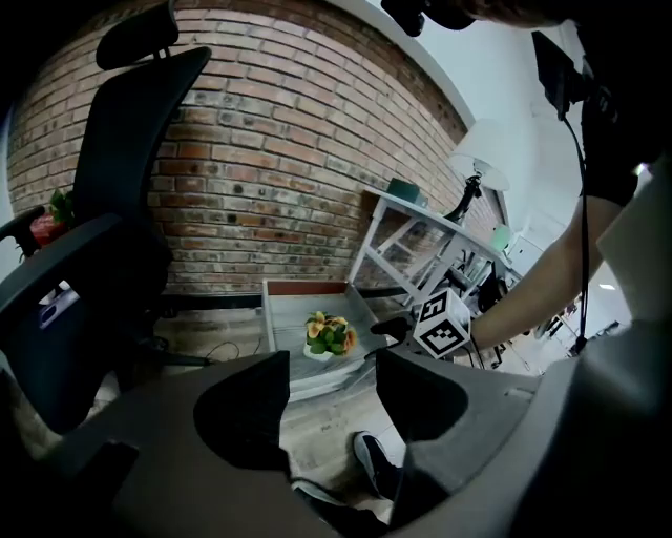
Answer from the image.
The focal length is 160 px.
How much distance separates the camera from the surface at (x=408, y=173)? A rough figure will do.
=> The distance from the camera to the surface at (x=408, y=173) is 77 cm.
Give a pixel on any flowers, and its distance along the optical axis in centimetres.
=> (x=329, y=333), 30 cm
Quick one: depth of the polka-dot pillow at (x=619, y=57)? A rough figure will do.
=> This image doesn't seem to have a polka-dot pillow in it.
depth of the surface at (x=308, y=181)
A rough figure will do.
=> The depth of the surface at (x=308, y=181) is 59 cm.
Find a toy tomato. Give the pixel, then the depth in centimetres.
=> I can't see the toy tomato here.
